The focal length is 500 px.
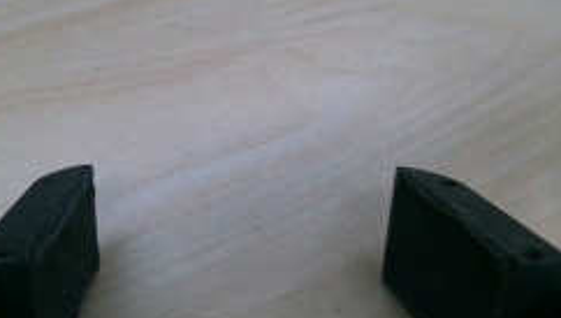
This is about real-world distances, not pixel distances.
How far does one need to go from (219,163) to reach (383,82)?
0.164 ft

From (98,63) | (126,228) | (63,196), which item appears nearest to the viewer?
(63,196)

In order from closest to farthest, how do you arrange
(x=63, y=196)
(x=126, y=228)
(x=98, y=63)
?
1. (x=63, y=196)
2. (x=126, y=228)
3. (x=98, y=63)

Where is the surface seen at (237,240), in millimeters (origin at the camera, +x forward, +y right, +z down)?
(109, -10, 18)

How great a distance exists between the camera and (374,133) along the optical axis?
12.9cm

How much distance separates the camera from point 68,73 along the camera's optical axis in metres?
0.127

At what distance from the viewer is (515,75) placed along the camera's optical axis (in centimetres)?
14.6

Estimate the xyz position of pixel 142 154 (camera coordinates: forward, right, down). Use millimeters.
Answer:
(117, -33, -1)

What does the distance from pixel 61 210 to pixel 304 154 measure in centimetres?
6.4

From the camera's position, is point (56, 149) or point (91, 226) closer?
point (91, 226)

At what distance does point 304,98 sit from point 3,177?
0.076 meters

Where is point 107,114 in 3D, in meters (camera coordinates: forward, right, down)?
(0.122, -0.043, -0.011)

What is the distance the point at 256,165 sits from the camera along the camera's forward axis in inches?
4.72

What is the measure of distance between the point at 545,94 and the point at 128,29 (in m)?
0.113

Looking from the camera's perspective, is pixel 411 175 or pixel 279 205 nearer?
pixel 411 175

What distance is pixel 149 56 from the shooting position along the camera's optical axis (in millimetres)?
133

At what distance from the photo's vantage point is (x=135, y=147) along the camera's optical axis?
0.118 m

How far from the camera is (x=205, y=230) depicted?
10.9cm

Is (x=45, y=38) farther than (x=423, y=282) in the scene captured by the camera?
Yes

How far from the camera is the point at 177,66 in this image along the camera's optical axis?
13.3 centimetres

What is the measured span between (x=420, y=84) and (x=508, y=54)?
29 millimetres

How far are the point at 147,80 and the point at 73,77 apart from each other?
0.064 ft

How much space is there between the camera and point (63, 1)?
0.459 feet
